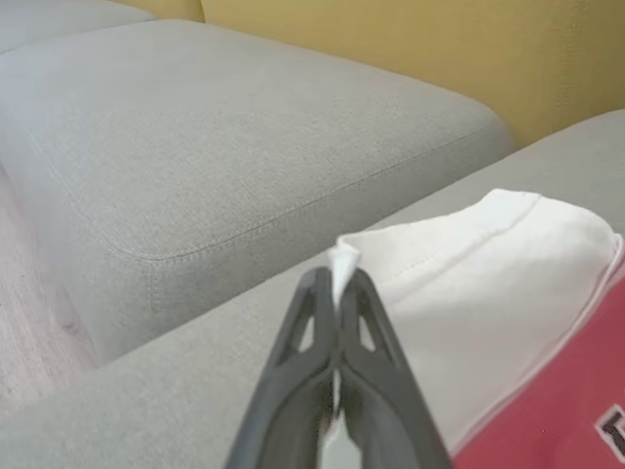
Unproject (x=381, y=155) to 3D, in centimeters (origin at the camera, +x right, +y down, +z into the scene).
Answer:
(7.9, -9.0, 59.1)

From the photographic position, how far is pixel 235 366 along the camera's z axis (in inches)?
11.60

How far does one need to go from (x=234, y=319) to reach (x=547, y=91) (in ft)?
1.89

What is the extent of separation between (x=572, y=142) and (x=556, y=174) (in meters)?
0.10

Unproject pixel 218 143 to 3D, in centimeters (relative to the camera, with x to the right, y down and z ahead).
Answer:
(-10.8, -10.5, 60.7)

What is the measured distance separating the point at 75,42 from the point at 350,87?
740 millimetres

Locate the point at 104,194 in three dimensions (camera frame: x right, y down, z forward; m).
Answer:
(-0.222, -0.043, 0.565)

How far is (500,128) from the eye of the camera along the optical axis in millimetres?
695

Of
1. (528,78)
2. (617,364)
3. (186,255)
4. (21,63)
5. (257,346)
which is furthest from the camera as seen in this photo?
(21,63)

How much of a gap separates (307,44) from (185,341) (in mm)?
901

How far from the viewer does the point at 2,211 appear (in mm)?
1316

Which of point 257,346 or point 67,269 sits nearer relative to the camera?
point 257,346

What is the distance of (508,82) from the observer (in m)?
0.73

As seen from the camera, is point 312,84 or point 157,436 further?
point 312,84

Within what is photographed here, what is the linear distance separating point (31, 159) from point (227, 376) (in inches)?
23.76

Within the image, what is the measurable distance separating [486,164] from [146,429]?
536 millimetres

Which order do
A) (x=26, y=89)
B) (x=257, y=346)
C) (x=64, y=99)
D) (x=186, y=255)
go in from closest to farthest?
(x=257, y=346) < (x=186, y=255) < (x=64, y=99) < (x=26, y=89)

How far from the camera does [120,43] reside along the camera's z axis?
1.08 metres

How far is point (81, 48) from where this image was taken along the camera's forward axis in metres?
1.08

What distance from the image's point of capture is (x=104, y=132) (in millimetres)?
680

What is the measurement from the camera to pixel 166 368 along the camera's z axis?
0.31 metres

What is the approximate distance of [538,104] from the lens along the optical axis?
0.71 metres

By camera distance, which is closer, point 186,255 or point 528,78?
point 186,255
